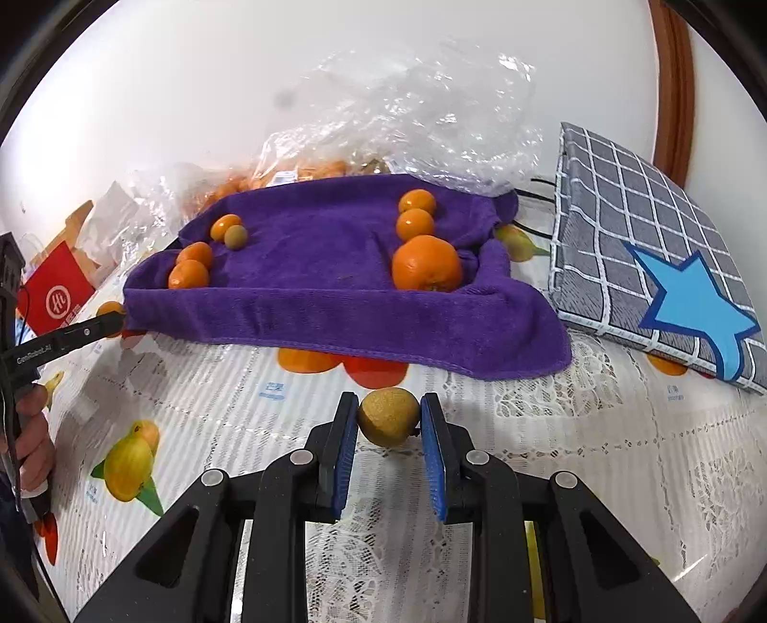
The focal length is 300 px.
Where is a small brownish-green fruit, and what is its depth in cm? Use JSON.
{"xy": [387, 417], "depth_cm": 10.7}
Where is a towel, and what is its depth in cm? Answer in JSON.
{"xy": [336, 317], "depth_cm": 15.8}
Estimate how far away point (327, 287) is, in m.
0.21
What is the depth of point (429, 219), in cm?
22.5
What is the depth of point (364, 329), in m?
0.16
